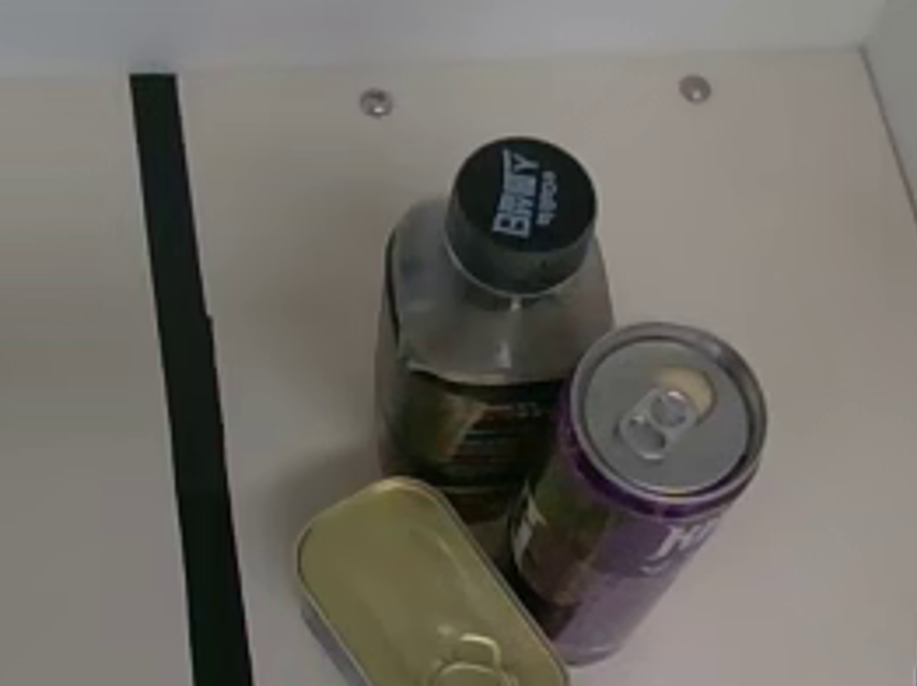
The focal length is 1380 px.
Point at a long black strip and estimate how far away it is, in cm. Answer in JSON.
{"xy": [218, 680], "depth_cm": 47.2}
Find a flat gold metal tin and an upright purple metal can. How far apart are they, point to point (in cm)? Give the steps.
Flat gold metal tin: at (428, 621), depth ≈ 44.3 cm
Upright purple metal can: at (638, 519), depth ≈ 36.9 cm
Offset across the image ≈ 7.0 cm
Depth offset = 44.3 − 36.9 = 7.4 cm
Total distance = √(offset across the image² + depth offset²) = √(7.0² + 7.4²) = 10.2 cm
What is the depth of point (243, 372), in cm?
51.6
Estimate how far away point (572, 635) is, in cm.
46.4
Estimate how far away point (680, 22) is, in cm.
59.2
